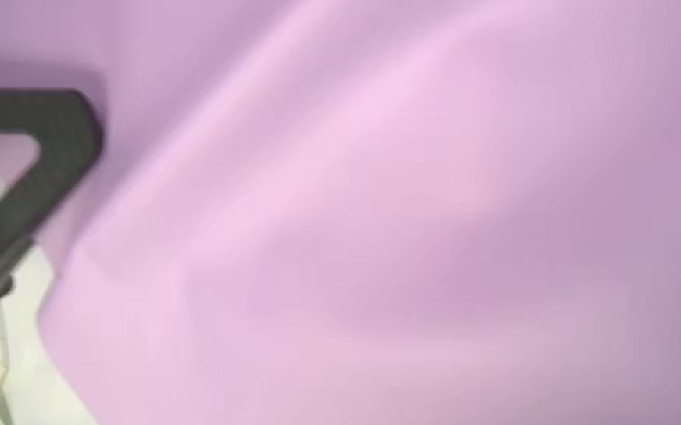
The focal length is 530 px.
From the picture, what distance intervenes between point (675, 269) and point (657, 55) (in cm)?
1.8

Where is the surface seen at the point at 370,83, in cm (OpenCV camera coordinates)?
(0.3, -1.2, 6.0)

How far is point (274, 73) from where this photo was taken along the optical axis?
6.6cm

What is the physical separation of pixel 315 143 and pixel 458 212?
0.72 inches

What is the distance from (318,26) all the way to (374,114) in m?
0.011

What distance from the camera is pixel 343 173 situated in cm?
6.5

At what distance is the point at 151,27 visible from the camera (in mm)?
87

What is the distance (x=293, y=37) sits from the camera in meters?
0.064

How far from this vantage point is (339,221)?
68 mm

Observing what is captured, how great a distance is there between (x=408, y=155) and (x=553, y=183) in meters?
0.014

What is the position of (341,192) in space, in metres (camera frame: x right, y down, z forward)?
(0.000, -0.002, 0.066)

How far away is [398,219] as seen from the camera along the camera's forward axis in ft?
0.208

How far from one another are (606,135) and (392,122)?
1.9 centimetres

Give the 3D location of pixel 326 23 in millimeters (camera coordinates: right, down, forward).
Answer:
(-2, -19, 61)

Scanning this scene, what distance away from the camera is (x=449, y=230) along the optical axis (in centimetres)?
6.1

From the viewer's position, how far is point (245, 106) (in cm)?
7.0

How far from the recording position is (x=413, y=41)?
57 millimetres
